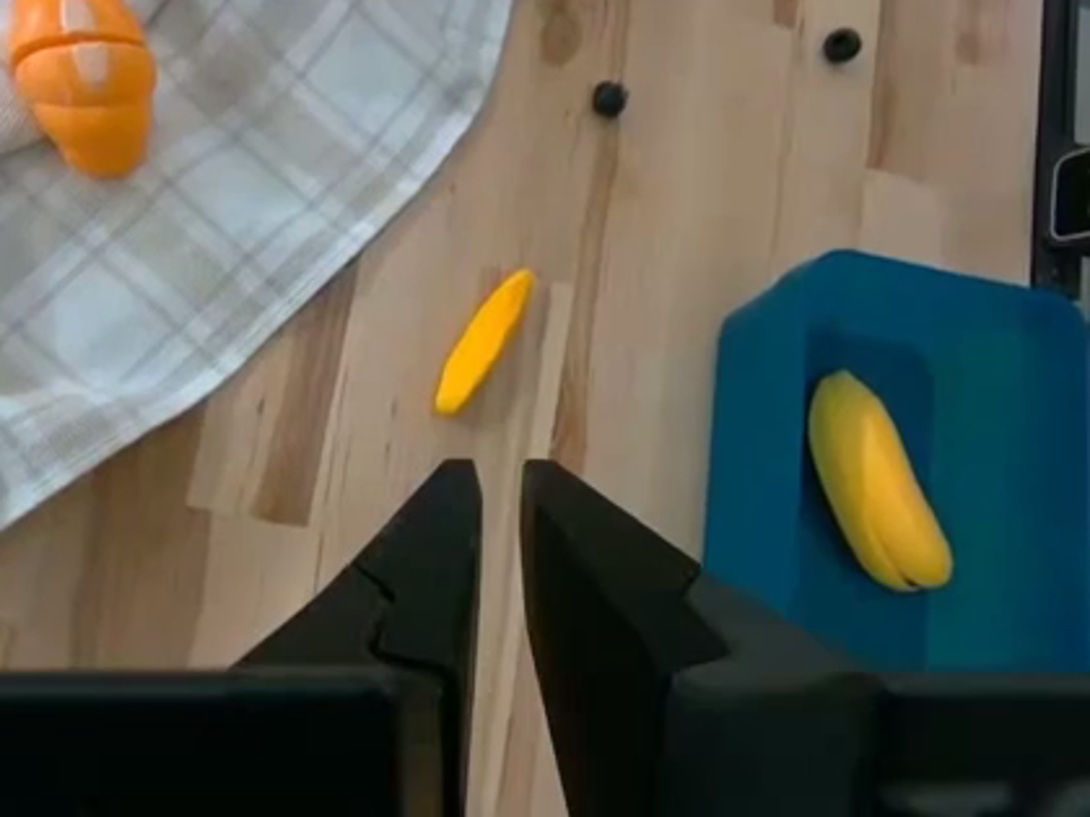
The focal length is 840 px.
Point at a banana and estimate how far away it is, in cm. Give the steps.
Position in the image: (878, 501)
Opposite edges: (824, 380), (916, 586)
Apparent span = sqrt((916 - 824)**2 + (586 - 380)**2) = 226 px
Real span ~ 8.9 cm
Distance from the camera = focal length * real span / apparent span = 840 * 8.9 / 226 = 33.1 cm
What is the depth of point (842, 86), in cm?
39.2
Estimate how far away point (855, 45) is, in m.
0.385
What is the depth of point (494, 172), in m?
0.346
